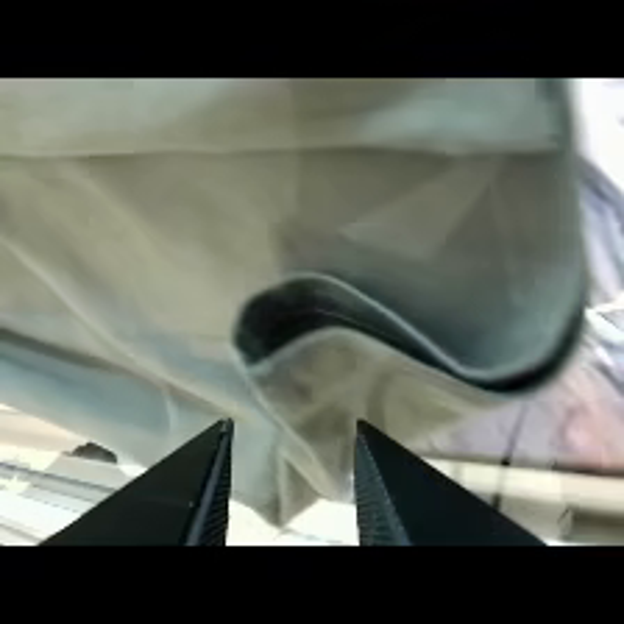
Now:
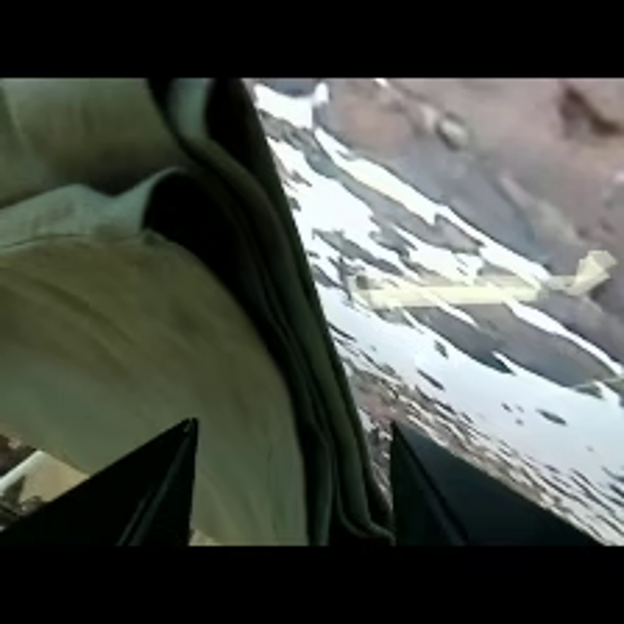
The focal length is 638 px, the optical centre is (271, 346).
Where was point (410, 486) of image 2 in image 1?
on the gripper
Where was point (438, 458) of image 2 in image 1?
on the gripper
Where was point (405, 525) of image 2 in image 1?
on the gripper
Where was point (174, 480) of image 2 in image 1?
on the gripper
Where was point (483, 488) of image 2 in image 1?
on the gripper
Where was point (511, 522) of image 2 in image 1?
on the gripper
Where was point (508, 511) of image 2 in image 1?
on the gripper
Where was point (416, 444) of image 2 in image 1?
on the gripper
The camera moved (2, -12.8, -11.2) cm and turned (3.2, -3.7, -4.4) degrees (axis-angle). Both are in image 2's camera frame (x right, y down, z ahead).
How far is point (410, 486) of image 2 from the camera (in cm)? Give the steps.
Same point in image 1: it moves with the camera, so can't triangulate
Depth: about 14.4 cm
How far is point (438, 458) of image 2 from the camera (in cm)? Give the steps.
Same point in image 1: it moves with the camera, so can't triangulate
Depth: about 14.3 cm
